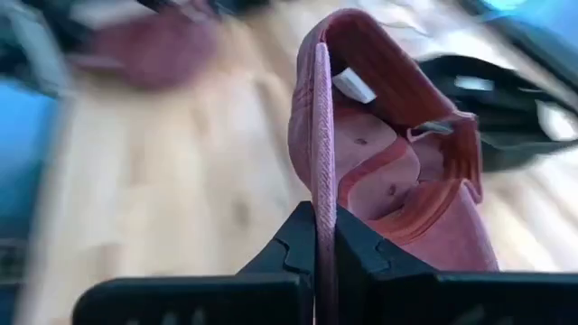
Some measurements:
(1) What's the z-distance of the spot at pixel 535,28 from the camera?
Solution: It's roughly 453 mm from the lens.
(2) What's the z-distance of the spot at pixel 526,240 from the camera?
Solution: It's roughly 295 mm from the lens.
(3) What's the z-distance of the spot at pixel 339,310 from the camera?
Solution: It's roughly 82 mm from the lens.
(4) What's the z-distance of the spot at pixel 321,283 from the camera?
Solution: It's roughly 83 mm from the lens.
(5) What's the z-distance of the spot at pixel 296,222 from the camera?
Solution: It's roughly 85 mm from the lens.
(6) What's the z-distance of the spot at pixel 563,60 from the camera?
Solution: It's roughly 414 mm from the lens.
